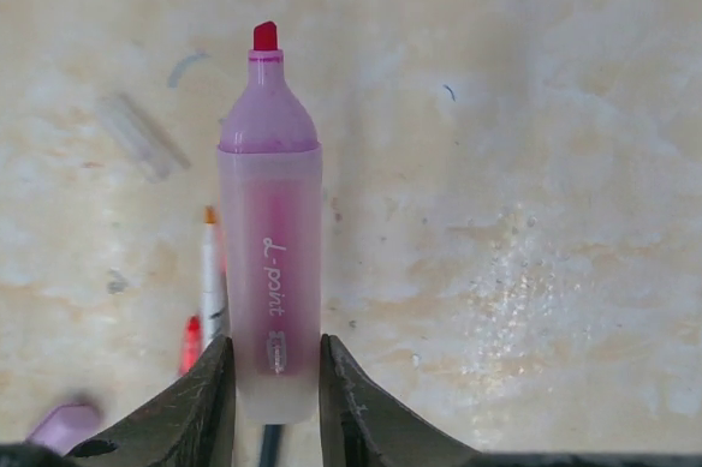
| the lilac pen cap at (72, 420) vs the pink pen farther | The lilac pen cap |
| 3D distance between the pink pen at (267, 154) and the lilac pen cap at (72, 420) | 20.3cm |
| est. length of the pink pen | 9.7cm |
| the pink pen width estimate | 2.2cm |
